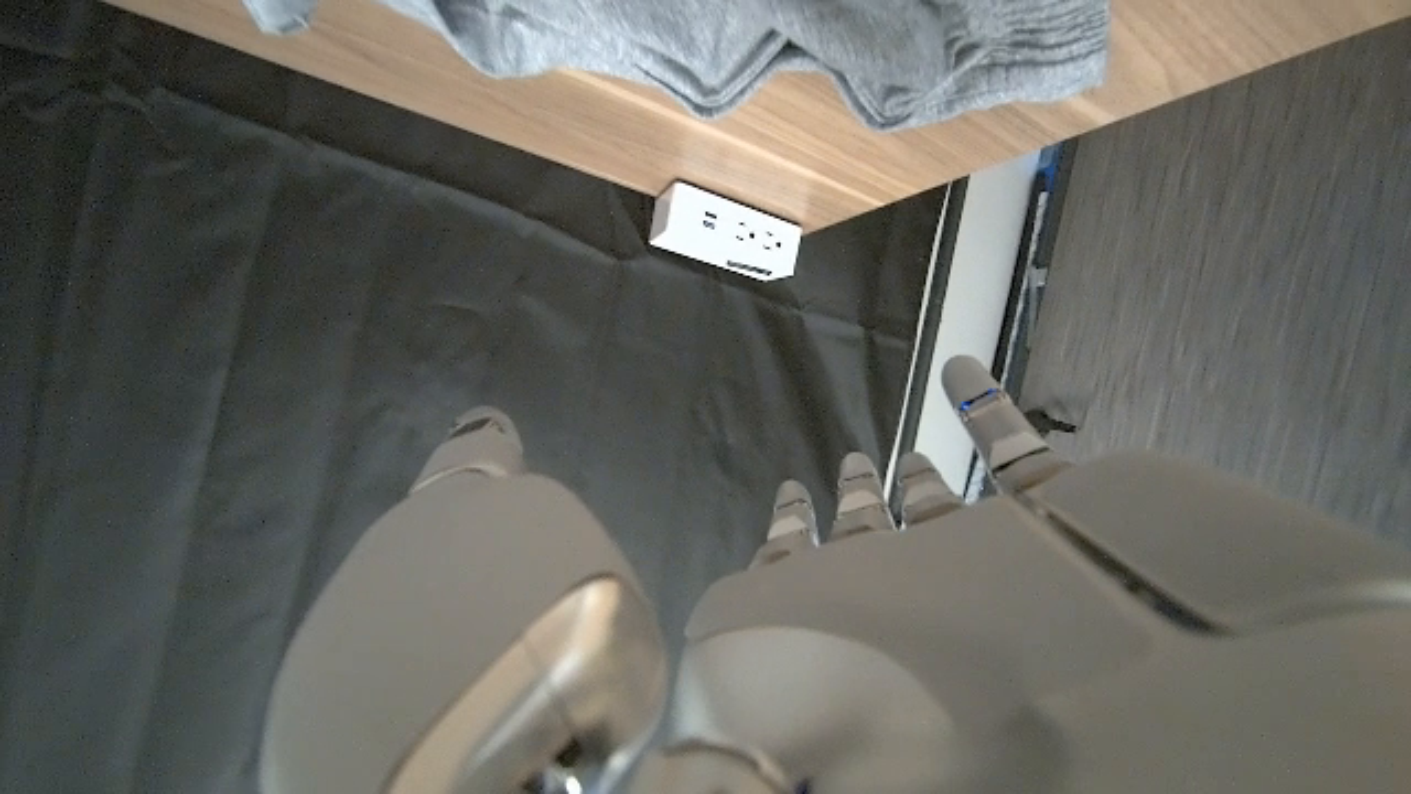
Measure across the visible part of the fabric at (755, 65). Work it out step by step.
Physical span: about 26.1 cm
Opposite edges: (475, 65), (1103, 65)
Span in the image = 1103 - 475 = 628 px
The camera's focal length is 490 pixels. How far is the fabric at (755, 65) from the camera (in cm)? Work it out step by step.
Distance from the camera = focal length * physical span / span in the image = 490 * 26.1 / 628 = 20.4 cm
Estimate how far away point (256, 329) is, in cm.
41.0
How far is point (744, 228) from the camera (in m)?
0.478
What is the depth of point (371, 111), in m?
0.427
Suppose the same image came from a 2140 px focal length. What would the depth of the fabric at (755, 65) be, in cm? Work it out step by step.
Distance from the camera = focal length * physical span / span in the image = 2140 * 26.1 / 628 = 88.9 cm
